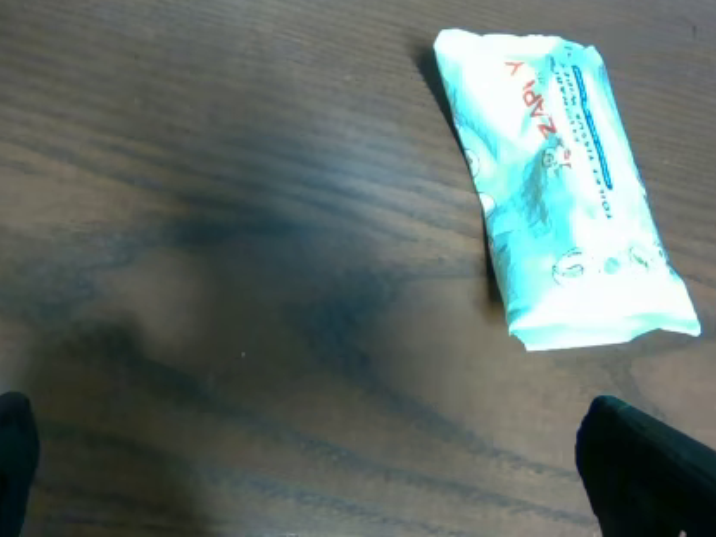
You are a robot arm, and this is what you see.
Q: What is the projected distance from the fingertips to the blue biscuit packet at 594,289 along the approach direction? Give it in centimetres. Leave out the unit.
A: 8.3
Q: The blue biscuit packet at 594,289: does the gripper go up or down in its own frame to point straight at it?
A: down
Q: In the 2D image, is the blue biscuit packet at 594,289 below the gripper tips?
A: no
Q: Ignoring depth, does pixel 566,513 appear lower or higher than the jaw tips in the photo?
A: lower
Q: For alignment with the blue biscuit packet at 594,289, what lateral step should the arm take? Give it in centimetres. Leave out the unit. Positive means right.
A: 9.5
